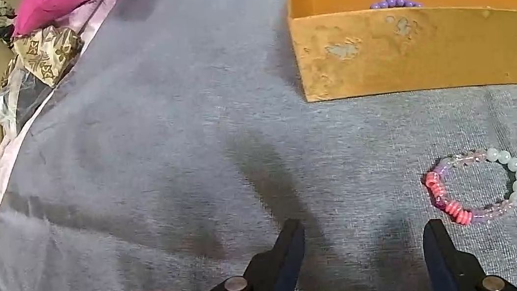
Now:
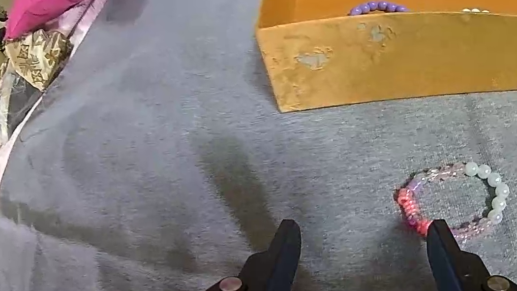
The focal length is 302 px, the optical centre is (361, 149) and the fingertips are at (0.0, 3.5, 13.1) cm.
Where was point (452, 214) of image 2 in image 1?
[476, 196]
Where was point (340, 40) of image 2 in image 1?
[369, 32]
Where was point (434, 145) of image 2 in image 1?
[456, 133]
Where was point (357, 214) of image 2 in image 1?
[386, 198]
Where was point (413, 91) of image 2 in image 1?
[435, 82]
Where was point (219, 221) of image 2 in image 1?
[247, 207]
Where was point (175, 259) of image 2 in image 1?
[200, 246]
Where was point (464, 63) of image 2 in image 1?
[483, 56]
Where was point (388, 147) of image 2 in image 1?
[413, 135]
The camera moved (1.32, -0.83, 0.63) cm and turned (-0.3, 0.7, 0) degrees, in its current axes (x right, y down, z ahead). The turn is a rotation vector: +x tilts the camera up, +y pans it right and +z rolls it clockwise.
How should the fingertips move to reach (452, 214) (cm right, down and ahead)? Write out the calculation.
Match in image 1: (476, 196)
Lens distortion: too large to triangulate
Estimated depth ≈ 14.6 cm
Right of the camera ≈ 4.6 cm
Down from the camera ≈ 3.3 cm
From the fingertips = (right, down, depth) - fingertips = (4.6, 3.3, 14.6) - (0.0, 3.5, 13.1) = (4.6, -0.2, 1.5) cm
Would closing now pinch that exact spot? maybe
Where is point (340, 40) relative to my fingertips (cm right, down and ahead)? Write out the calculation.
Match in image 1: (369, 32)
Lens distortion: small
Corrected for the turn = (369, 32) rotated by (0.3, -0.7, 0) degrees = (365, 30)
Disparity in x = 365 - 340 = 25 px
Pixels from centre = 365 - 361 = 4 px
Depth = (focal length × move right - pixels from centre × move ahead) / disparity = (302 × 1.32 - 4 × 0.63) / 25 = (398.64 - 2.52) / 25 = 396.12 / 25 = 15.8 cm
Right of the camera ≈ -1.1 cm
Down from the camera ≈ -5.9 cm
From the fingertips = (right, down, depth) - fingertips = (-1.1, -5.9, 15.8) - (0.0, 3.5, 13.1) = (-1.1, -9.4, 2.7) cm
Would closing now pinch that exact spot? no
